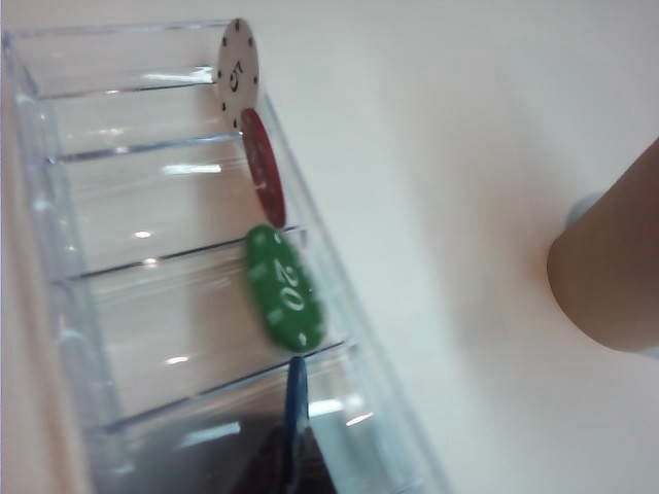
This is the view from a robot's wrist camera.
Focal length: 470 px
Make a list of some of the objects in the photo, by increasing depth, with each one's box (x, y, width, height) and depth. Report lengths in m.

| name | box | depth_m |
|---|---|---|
| green poker chip | [246, 224, 78, 128] | 0.130 |
| red poker chip | [241, 108, 45, 120] | 0.138 |
| clear plastic tray | [3, 21, 439, 472] | 0.157 |
| brown cylindrical object | [548, 139, 111, 211] | 0.158 |
| white poker chip | [216, 19, 43, 111] | 0.162 |

